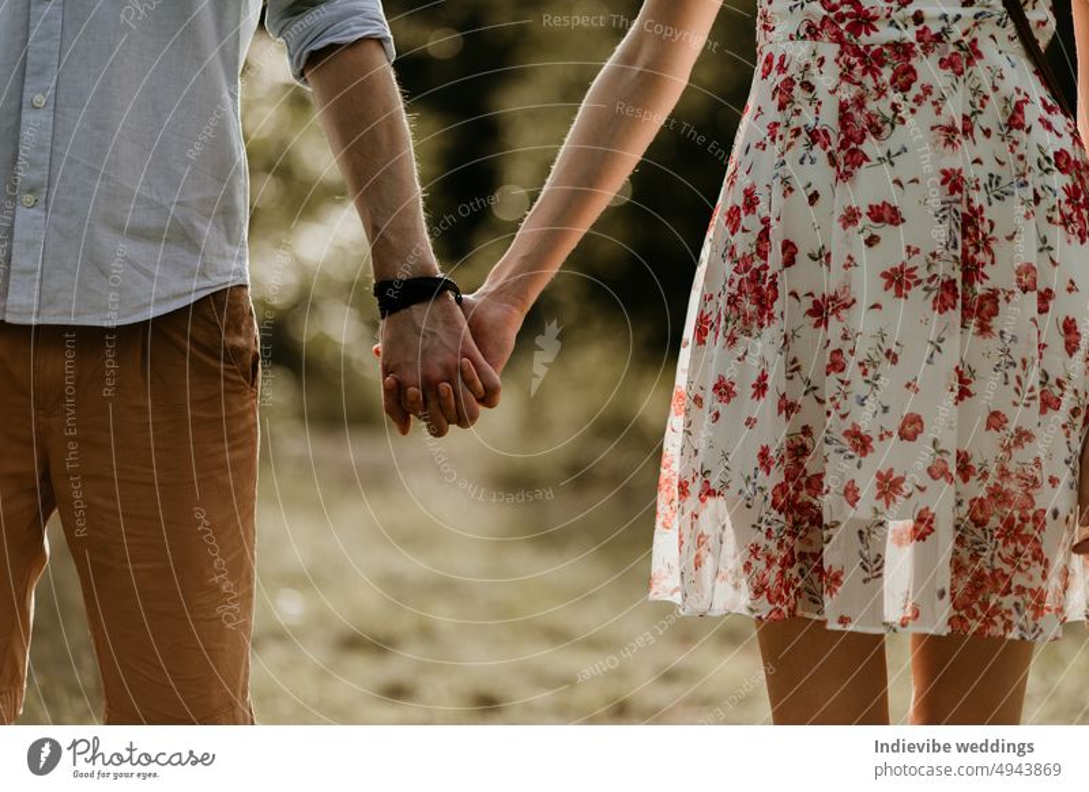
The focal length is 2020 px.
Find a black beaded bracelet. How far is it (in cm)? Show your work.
Location: (411, 291)
Endpoints: (376, 297), (456, 285)
Size in pixels = √((456 − 376)² + (297 − 285)²) = 81 px
True size ≈ 6.8 cm
Depth = focal length × true size ÷ size in pixels = 2020 × 6.8 ÷ 81 = 169.6 cm
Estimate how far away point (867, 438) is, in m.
1.493
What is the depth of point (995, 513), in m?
1.501
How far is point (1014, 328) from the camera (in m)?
1.495
